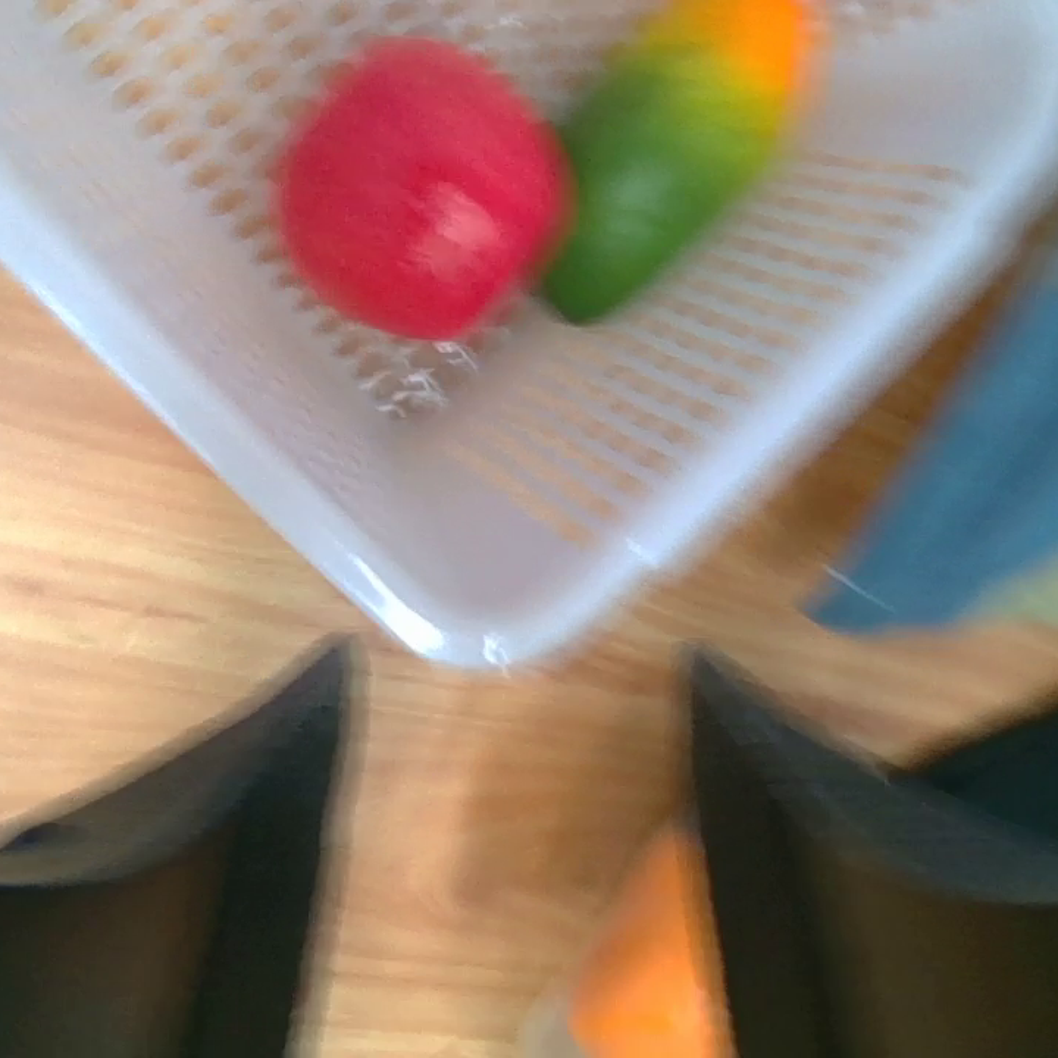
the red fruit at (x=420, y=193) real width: 3 inches
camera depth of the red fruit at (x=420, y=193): 9 inches
